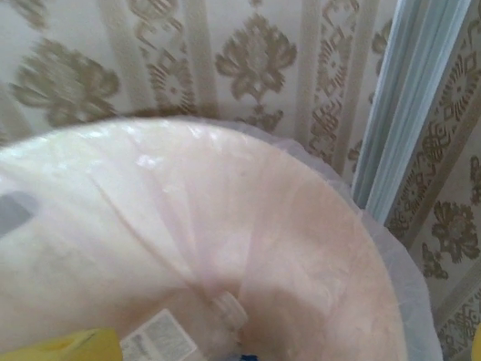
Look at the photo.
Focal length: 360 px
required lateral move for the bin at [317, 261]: right
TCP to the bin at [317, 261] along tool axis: 12.6 centimetres
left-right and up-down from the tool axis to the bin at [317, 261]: 1.6 centimetres to the right / 5.9 centimetres down
